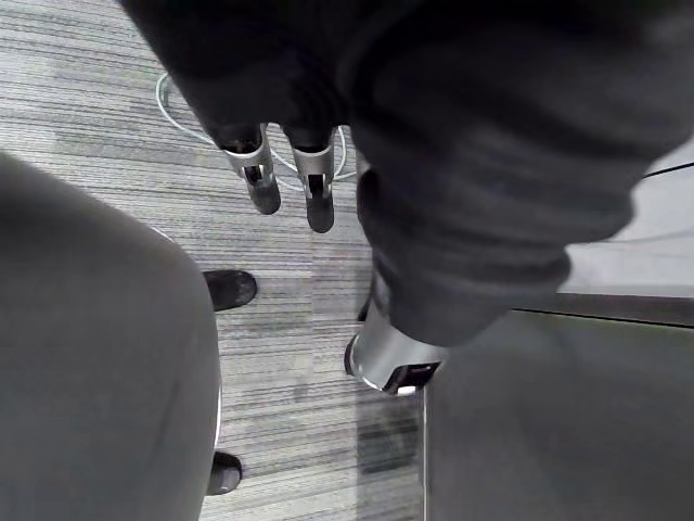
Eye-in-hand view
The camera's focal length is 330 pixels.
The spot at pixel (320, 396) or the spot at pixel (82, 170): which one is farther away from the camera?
the spot at pixel (320, 396)
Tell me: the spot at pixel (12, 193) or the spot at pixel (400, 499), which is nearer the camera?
the spot at pixel (12, 193)
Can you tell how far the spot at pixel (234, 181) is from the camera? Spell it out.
fifty-five centimetres
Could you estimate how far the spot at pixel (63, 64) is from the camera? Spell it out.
forty-seven centimetres
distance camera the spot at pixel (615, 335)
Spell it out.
twenty centimetres
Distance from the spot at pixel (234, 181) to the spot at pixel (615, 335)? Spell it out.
fifty-four centimetres
